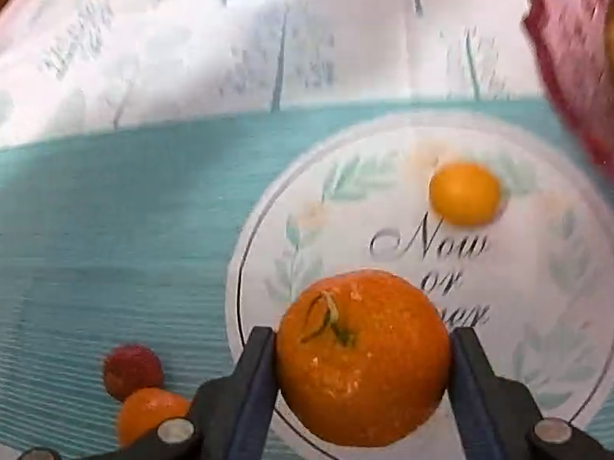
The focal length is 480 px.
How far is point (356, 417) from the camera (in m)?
0.096
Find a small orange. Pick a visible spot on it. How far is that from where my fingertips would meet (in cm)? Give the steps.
Where the fingertips would meet: pixel (366, 345), depth ≈ 12.9 cm
Small orange: pixel (362, 341), depth ≈ 9.8 cm
Forward = object depth − fingertip depth = 9.8 − 12.9 = -3.1 cm
Right of the fingertips ≈ -0.1 cm
Down from the fingertips ≈ -1.0 cm
Straight-line distance = √(forward² + right² + down²) = √((-3.1)² + (-0.1)² + (-1.0)²) = 3.3 cm
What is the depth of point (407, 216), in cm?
25.0
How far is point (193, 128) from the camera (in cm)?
30.5
